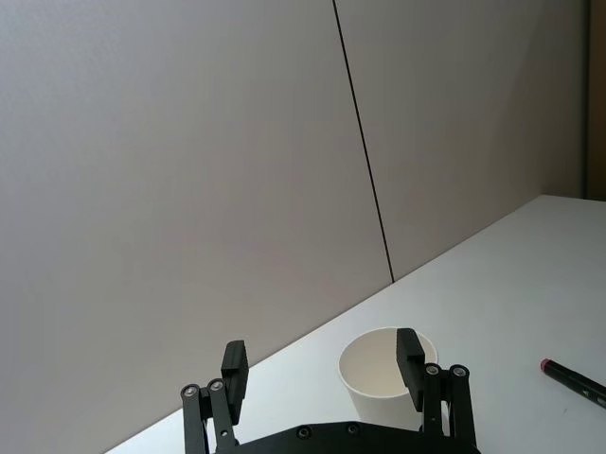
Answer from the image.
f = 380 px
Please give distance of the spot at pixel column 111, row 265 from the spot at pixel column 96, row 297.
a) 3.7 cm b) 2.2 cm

a

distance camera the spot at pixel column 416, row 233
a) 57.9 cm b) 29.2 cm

a

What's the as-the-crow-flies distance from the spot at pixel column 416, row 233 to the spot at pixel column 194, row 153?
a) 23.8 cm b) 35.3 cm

b

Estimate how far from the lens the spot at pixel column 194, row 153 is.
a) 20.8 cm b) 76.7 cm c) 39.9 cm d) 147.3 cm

c

